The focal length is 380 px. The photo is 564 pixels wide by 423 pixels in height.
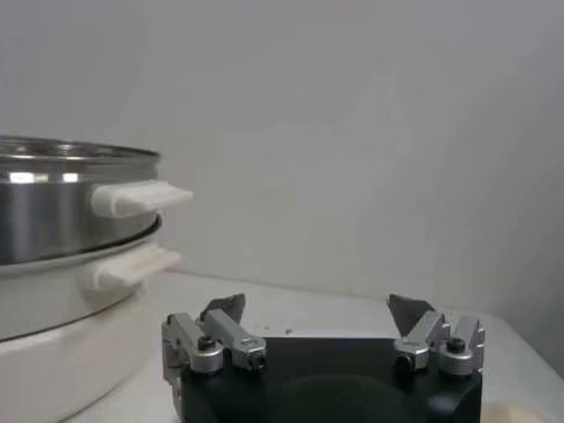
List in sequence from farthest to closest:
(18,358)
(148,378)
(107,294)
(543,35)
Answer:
(543,35) → (148,378) → (107,294) → (18,358)

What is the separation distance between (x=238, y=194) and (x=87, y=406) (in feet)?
1.22

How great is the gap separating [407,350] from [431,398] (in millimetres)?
23

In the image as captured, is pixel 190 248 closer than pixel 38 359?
No

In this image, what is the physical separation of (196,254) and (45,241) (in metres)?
0.41

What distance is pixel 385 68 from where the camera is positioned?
55.5 centimetres

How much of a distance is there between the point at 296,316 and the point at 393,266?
17.8 cm

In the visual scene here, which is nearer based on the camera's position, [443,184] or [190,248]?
[443,184]

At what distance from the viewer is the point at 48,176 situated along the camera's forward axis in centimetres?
25.7

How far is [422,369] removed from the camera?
0.14 meters

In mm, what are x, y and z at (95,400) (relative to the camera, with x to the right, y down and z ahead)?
(-167, 170, 345)

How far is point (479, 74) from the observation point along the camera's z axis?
20.88 inches

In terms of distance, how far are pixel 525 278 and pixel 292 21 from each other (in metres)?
0.54

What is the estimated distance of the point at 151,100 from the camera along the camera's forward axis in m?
0.64

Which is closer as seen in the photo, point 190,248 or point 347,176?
point 347,176

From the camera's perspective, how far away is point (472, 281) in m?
0.58

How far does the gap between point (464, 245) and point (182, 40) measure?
55.6 centimetres

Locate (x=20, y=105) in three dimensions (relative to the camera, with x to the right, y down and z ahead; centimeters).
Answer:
(-46.9, -19.0, 69.4)

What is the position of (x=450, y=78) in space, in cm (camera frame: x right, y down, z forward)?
(24.8, -19.4, 53.9)

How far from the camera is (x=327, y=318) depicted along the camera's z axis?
0.56 m

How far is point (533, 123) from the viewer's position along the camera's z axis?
1.730 feet

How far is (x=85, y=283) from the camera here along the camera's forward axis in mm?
289

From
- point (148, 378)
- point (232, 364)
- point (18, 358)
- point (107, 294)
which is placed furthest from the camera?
point (148, 378)
